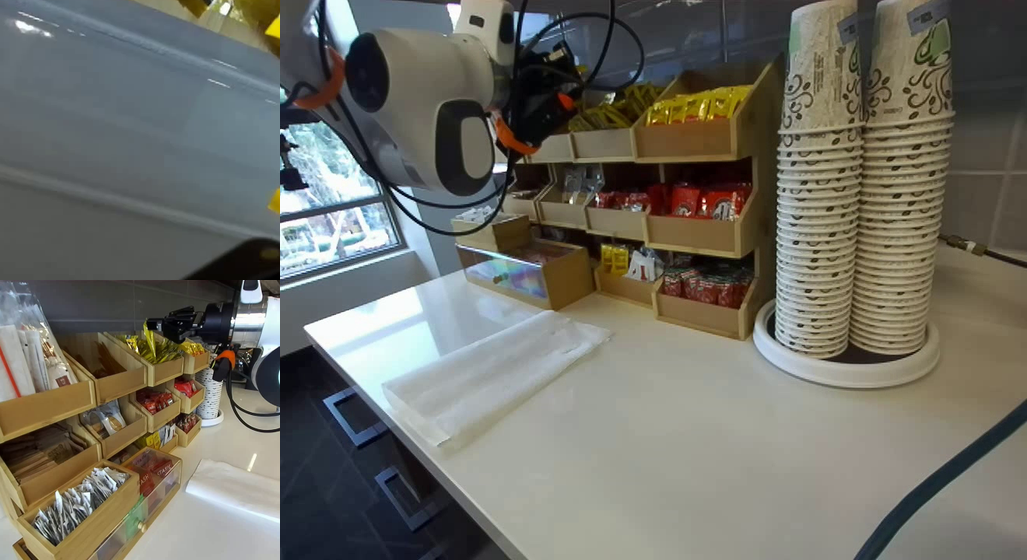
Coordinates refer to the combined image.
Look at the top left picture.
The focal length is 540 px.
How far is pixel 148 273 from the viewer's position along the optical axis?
0.382 meters

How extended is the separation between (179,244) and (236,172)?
0.214ft

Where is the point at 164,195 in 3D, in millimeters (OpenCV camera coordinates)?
(16, 36, 357)

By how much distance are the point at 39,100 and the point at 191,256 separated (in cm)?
14.7

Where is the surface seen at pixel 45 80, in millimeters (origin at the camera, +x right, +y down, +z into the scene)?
(-51, -34, 322)

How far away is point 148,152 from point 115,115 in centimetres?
3.2

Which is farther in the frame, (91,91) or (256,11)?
(91,91)

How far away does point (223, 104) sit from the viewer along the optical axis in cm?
33.2

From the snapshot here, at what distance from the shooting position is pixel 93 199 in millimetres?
355

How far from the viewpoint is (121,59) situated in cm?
31.8

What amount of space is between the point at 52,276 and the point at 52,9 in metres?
0.176

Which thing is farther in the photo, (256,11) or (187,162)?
(187,162)

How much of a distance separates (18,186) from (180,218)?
10.3 cm

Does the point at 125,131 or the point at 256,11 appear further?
the point at 125,131

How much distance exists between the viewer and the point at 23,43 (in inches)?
12.33

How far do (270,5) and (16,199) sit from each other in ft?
0.651

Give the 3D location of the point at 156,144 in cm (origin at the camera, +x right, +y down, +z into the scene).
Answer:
(1.1, 0.3, 34.2)

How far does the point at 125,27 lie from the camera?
31.0 cm

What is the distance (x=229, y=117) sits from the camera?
33.6 centimetres

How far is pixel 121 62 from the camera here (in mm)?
319

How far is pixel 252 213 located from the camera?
366 mm
